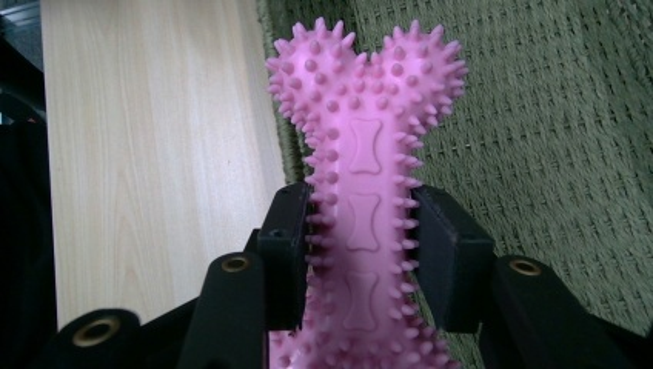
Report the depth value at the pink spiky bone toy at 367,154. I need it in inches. about 3.2 in
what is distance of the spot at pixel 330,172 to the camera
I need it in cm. about 8.1 cm
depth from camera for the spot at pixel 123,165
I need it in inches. about 11.8 in
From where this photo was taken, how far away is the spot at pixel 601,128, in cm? about 24.6 cm
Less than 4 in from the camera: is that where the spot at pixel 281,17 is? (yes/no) no
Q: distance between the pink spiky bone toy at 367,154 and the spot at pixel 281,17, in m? about 0.134 m
